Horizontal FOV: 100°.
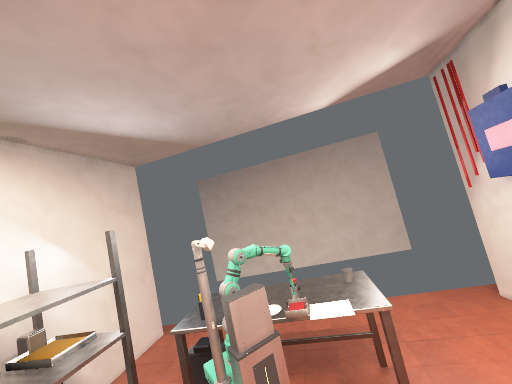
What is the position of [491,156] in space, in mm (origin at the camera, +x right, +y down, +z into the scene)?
(2271, -342, 2072)

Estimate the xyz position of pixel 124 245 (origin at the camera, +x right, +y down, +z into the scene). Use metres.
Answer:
(-1.982, 0.806, 3.238)

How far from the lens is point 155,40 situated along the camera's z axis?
1.450 meters

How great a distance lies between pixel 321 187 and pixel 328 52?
3861 mm

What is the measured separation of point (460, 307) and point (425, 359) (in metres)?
1.080

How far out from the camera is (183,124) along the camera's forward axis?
2689 millimetres

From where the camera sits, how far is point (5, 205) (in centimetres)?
206.4

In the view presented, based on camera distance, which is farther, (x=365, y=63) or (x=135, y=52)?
(x=365, y=63)

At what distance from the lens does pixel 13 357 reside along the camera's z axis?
1589mm

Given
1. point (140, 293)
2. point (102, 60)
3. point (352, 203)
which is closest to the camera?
point (102, 60)

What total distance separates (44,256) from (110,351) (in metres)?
1.431

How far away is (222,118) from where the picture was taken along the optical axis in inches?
108.82

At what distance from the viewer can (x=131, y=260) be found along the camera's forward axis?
329.4 cm

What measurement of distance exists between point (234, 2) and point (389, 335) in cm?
229.0

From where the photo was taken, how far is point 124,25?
1.304m

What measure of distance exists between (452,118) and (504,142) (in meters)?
0.893

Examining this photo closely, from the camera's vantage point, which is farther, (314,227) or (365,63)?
(314,227)

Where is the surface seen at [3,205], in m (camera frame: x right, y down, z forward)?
(-2.409, 0.129, 2.050)

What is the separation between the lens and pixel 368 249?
17.034 ft

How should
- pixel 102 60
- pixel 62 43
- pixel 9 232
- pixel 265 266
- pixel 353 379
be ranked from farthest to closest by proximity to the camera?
pixel 265 266
pixel 9 232
pixel 353 379
pixel 102 60
pixel 62 43

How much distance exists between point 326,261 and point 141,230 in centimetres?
424.5

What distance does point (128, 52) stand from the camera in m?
1.495

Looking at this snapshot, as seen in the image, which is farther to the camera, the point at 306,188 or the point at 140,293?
the point at 306,188
